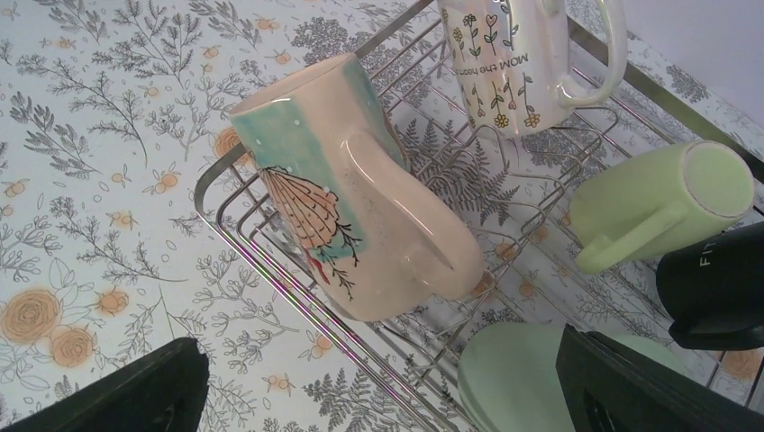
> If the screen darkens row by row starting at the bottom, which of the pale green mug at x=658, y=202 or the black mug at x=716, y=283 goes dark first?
the black mug
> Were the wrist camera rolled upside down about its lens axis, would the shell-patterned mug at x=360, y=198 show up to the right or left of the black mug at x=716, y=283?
right
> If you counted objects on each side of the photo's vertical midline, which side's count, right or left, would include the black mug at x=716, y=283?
right
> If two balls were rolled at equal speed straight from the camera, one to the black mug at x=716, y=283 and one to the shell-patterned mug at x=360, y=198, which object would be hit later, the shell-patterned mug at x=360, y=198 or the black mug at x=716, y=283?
the black mug
